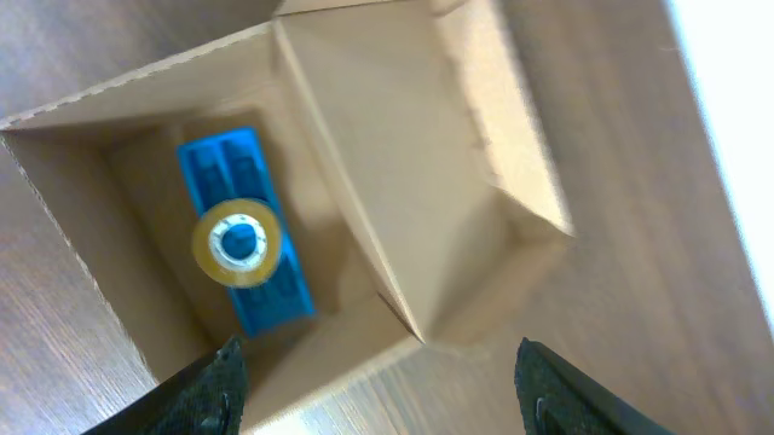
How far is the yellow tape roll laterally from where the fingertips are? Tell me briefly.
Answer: 9.4 cm to the left.
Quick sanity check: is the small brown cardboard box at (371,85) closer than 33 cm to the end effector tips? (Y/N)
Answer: Y
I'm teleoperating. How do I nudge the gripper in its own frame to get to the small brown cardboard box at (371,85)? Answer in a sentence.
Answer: You'd move 0.8 cm to the left, 4.4 cm up and 18.1 cm forward.
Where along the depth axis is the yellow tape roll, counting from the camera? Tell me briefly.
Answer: Somewhere near 26.0 cm.
